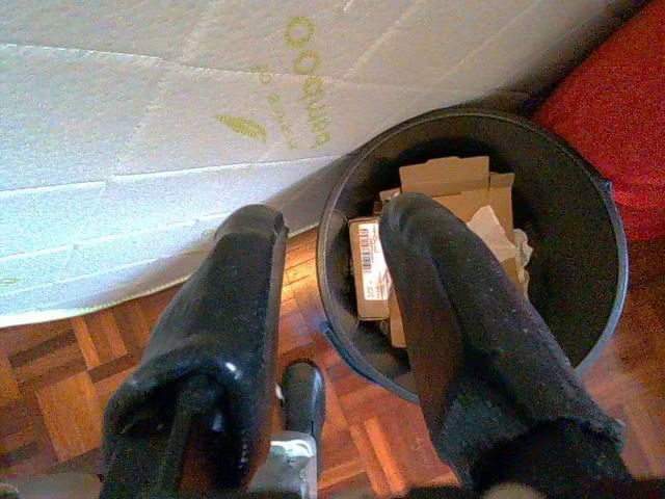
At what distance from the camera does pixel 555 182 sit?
44.9 cm

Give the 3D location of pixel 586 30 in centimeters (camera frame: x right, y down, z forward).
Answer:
(23.1, -19.3, 38.1)

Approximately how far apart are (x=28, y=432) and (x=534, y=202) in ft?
2.800

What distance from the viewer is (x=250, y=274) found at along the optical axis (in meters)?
0.068

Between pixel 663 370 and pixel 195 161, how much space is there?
742 mm

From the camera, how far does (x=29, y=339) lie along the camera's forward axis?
0.694 metres

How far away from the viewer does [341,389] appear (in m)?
0.646

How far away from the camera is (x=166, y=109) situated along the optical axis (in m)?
0.228

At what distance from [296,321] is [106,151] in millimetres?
460

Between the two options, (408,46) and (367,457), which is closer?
(408,46)

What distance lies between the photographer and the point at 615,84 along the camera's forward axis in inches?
13.90

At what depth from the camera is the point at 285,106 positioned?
28.2cm

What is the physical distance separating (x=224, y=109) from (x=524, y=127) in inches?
12.07

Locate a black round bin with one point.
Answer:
[582, 300]

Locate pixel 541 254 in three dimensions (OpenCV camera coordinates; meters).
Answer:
(0.258, 0.013, 0.516)

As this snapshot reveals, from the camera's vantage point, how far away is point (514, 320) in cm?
6.1

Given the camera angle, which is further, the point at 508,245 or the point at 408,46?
the point at 508,245

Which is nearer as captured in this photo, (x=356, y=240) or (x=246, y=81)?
(x=246, y=81)
